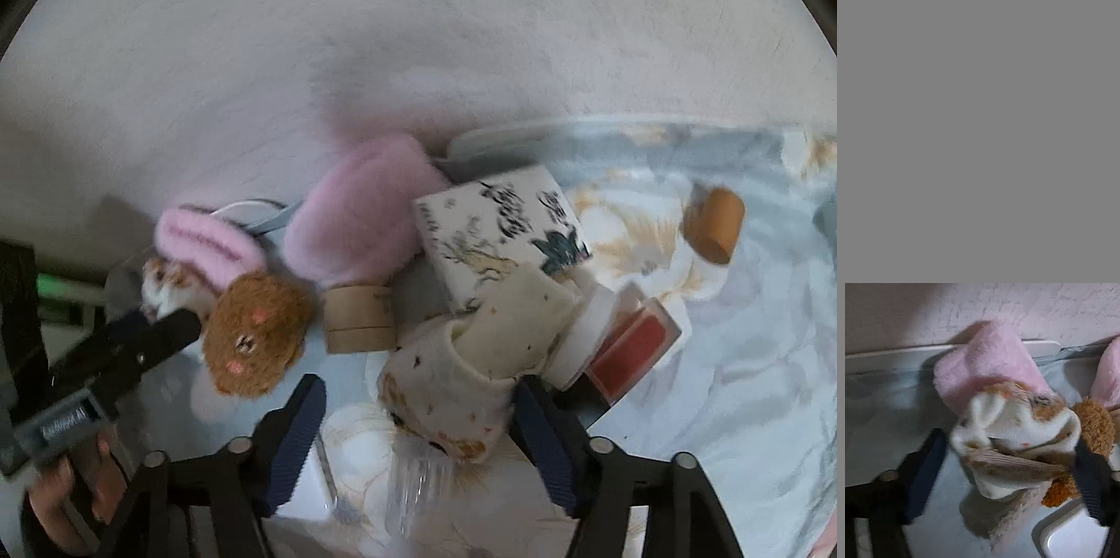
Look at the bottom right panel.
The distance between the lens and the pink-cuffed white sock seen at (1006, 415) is 90 mm.
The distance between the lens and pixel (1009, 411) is 89 mm.
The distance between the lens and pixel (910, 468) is 86 mm.
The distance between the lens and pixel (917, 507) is 77 mm.
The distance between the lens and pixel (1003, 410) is 90 mm.
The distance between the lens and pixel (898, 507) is 68 mm.
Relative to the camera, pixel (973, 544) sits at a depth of 155 mm.
